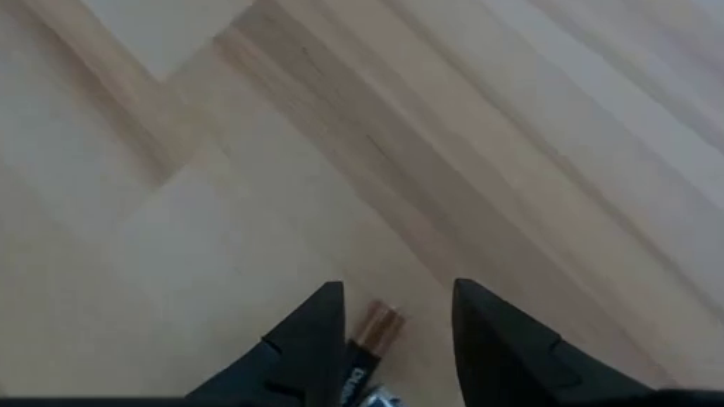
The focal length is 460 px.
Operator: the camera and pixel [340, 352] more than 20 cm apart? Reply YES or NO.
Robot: NO.
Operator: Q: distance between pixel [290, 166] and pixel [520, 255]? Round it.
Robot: 7 cm.
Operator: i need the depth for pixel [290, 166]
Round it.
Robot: 14 cm.
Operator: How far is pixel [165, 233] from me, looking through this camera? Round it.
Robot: 14 cm.
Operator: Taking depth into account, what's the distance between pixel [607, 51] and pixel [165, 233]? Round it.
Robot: 15 cm.
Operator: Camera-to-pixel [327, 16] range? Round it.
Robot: 15 cm.
